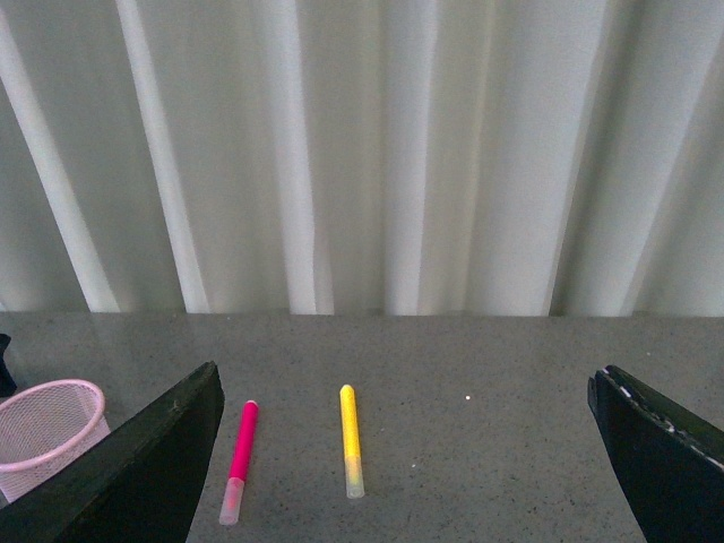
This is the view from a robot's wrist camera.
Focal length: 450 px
Is the distance from the camera to the yellow marker at (352, 440) smaller than the distance from the camera to the surface at (194, 375)? Write 1 for yes and 0 for no.
0
If I'm looking through this camera, how far away is the pink cup at (45, 436)? Answer in centimetres. Answer in a sentence.
The camera is separated from the pink cup at (45, 436) by 37.7 cm.
The pink pen at (236, 457) vs the surface at (370, 134): is the first one farther from the camera? Write 1 for yes and 0 for no.
0
Identify the one closer to the camera: the surface at (321, 420) or the surface at (475, 292). Answer in a sentence.
Comparing the surface at (321, 420) and the surface at (475, 292), the smaller distance from the camera belongs to the surface at (321, 420).
is the camera less than 100 cm away from the surface at (46, 125)
Write 1 for yes and 0 for no.
1
What's the distance from my viewpoint to the surface at (204, 279)? Answer in centimetres. Answer in a sentence.
The surface at (204, 279) has a depth from the camera of 62.6 cm.
